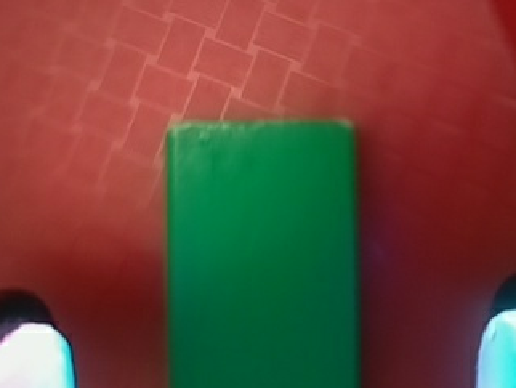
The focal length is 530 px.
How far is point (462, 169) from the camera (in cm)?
9.9
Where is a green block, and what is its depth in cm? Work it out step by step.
Pixel: (262, 193)
Edges: (168, 318), (357, 316)
Size in pixels = sqrt((357 - 168)^2 + (318 - 316)^2) = 189 px
Actual size ≈ 3.0 cm
Depth = focal length * actual size / size in pixels = 530 * 3.0 / 189 = 8.4 cm
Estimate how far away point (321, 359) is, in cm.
8.4
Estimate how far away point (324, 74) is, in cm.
10.1
